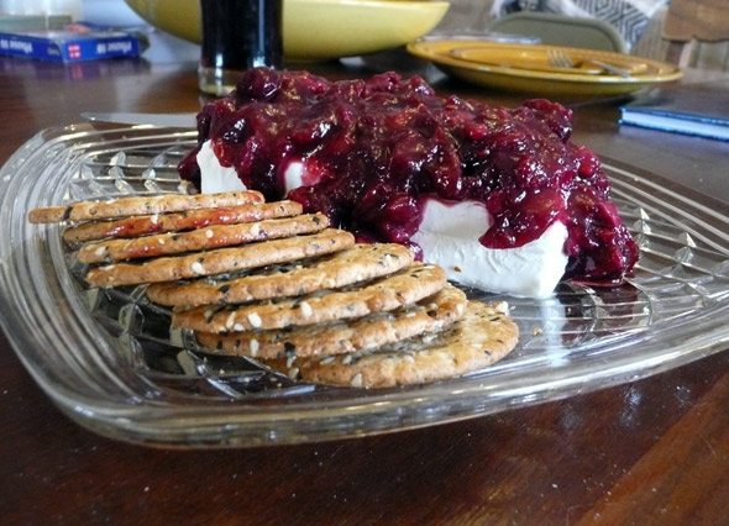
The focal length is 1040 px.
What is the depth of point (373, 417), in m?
0.21
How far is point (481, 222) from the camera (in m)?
0.28
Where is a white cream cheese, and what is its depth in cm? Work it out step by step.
Location: (445, 237)
Endpoints: (200, 163), (560, 274)
Size in pixels = sqrt((560 - 200)^2 + (274 - 163)^2) = 377 px
Real size: about 10.2 cm
Distance = focal length * real size / size in pixels = 1040 * 10.2 / 377 = 28.1 cm
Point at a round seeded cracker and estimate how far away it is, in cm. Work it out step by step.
Location: (344, 331)
Endpoints: (203, 346), (465, 309)
Size in pixels = sqrt((465 - 203)^2 + (346 - 309)^2) = 265 px
Real size: about 5.8 cm
Distance = focal length * real size / size in pixels = 1040 * 5.8 / 265 = 22.8 cm
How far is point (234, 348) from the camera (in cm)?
23.0
